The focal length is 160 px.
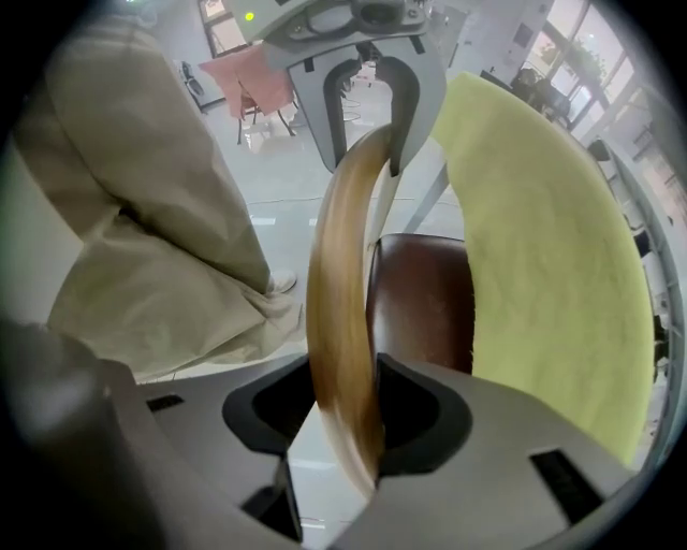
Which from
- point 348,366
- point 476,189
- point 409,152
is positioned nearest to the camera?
point 348,366

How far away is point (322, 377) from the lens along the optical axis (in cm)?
7.7

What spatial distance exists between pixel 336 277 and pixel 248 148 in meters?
1.85

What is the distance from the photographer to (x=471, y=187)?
202 mm

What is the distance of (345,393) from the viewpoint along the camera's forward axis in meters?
0.07

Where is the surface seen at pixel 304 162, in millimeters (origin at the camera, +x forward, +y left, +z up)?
(1083, 319, 871)

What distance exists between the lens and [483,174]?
0.17 metres

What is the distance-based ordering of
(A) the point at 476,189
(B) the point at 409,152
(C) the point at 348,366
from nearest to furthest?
(C) the point at 348,366, (B) the point at 409,152, (A) the point at 476,189

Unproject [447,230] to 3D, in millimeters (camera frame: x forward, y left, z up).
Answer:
(943, -663, 298)

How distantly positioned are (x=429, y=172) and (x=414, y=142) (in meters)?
1.49

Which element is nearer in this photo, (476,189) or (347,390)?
(347,390)

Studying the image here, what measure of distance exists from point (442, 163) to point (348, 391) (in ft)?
1.65

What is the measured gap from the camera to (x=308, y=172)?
1046 mm

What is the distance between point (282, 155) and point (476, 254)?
1.51 metres

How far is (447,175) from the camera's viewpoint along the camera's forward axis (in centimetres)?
35.3

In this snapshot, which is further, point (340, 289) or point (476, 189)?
point (476, 189)

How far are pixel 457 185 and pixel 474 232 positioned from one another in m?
0.09

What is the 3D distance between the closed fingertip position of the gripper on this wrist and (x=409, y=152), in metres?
0.17

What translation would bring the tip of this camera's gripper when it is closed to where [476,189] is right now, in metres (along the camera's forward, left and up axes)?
(0.088, -0.209, 0.187)

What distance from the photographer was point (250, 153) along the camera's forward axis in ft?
3.72

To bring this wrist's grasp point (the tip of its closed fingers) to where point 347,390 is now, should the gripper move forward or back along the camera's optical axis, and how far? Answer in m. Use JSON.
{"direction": "back", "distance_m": 0.032}

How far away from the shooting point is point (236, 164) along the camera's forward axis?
42.40 inches

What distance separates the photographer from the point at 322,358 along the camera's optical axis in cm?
7.7

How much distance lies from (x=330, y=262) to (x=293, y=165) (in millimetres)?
1348

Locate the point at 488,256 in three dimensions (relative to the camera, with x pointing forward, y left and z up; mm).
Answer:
(197, -216, 30)

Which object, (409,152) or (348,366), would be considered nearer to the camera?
(348,366)
